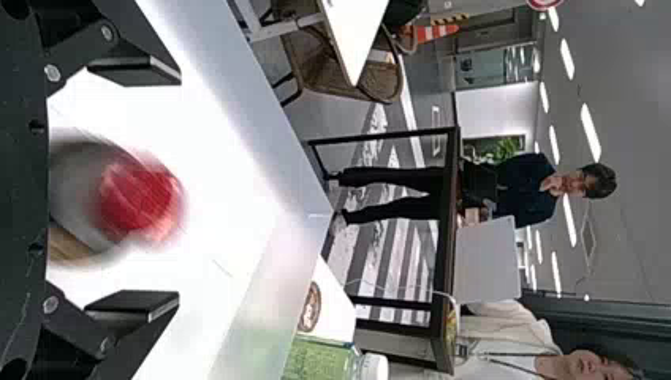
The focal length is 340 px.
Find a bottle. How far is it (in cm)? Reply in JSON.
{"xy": [322, 360], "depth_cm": 36.2}
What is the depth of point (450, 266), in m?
1.318
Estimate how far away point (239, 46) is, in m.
0.319
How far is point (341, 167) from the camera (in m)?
2.884
